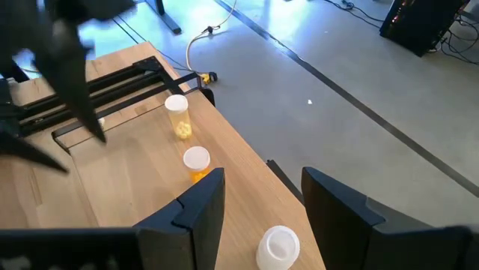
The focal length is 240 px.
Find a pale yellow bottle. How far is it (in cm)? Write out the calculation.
Pixel: (177, 101)
Endpoints: (170, 120), (188, 113)
Span in pixels = sqrt((188 - 170)^2 + (120 - 113)^2) = 19 px
Physical span ≈ 2.5 cm
Distance from the camera = focal length * physical span / span in pixels = 240 * 2.5 / 19 = 31.6 cm
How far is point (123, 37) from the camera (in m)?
2.215
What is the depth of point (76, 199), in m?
0.424
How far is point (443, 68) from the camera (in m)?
2.130
